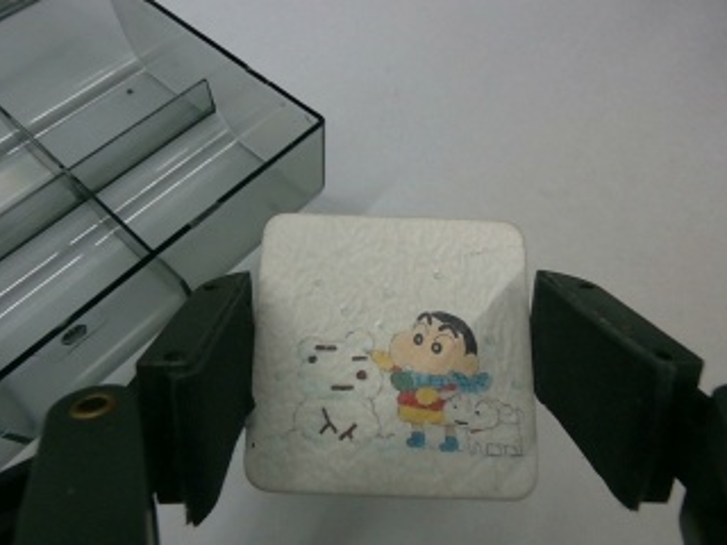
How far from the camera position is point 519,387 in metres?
0.09

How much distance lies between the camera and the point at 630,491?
0.07 meters

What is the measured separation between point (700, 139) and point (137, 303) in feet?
0.77

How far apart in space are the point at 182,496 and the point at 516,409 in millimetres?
56

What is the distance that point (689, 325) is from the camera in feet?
0.57

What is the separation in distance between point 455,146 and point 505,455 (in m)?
0.15

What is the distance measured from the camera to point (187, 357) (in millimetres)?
65

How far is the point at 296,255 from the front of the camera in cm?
9.4

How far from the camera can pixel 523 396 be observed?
0.287 feet

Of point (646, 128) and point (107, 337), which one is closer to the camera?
point (107, 337)

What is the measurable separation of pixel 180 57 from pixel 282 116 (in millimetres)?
56

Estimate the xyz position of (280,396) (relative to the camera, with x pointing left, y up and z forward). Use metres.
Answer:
(0.015, -0.022, 0.087)

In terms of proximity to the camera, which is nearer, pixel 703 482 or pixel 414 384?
pixel 703 482

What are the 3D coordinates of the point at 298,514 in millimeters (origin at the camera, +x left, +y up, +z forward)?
(18, -68, 138)

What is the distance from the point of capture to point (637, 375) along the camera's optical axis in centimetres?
6.8

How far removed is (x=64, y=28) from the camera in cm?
19.1

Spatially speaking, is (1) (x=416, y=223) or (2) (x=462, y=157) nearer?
(1) (x=416, y=223)

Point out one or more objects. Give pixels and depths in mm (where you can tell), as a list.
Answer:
- smoky-grey clear plastic compartment box [42, 214]
- snowman [341, 371]: 88 mm
